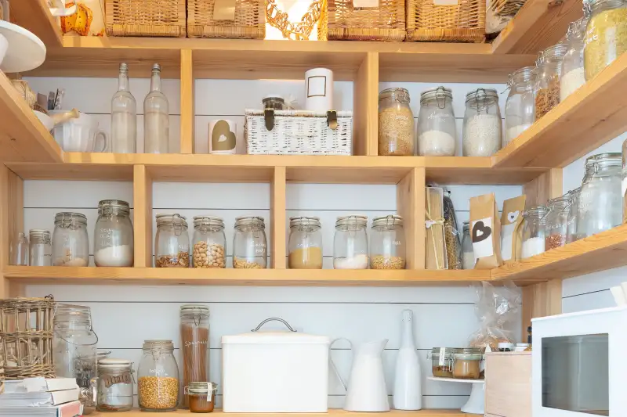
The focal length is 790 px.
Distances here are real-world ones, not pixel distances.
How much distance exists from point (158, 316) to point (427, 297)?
919 millimetres

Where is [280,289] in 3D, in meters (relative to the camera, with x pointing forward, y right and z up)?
(2.68, -0.11, -0.28)

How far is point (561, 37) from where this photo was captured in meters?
2.41

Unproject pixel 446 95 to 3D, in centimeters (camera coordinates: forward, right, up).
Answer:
(255, 43, 37)

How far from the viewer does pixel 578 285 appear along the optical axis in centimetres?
227

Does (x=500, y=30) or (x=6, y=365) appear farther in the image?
(x=500, y=30)

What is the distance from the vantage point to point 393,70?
2689 millimetres

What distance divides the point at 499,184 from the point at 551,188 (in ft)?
0.98

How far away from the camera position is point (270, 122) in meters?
2.47

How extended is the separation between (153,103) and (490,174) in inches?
44.0

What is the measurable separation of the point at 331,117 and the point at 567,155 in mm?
718

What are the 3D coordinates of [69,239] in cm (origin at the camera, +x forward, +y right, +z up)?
(247, -77, -10)

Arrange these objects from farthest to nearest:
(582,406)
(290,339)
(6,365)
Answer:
(290,339)
(6,365)
(582,406)

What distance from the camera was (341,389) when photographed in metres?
2.63

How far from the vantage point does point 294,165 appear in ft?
8.11

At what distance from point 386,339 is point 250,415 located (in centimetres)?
54

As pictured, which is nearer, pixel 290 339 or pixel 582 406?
pixel 582 406

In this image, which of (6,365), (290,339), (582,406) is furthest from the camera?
(290,339)

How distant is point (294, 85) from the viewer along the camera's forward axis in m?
2.78

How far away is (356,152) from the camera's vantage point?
270cm

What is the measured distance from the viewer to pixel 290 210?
107 inches

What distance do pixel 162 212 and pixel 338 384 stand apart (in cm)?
83

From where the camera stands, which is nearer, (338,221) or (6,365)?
(6,365)
